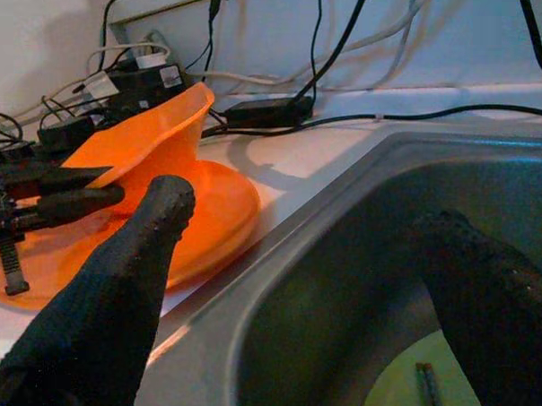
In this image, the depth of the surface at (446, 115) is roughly 43.0 cm.
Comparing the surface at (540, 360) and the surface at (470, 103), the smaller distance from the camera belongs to the surface at (540, 360).
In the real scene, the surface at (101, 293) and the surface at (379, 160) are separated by 34.9 cm, point to point.
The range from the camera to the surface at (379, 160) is 37.5 cm.
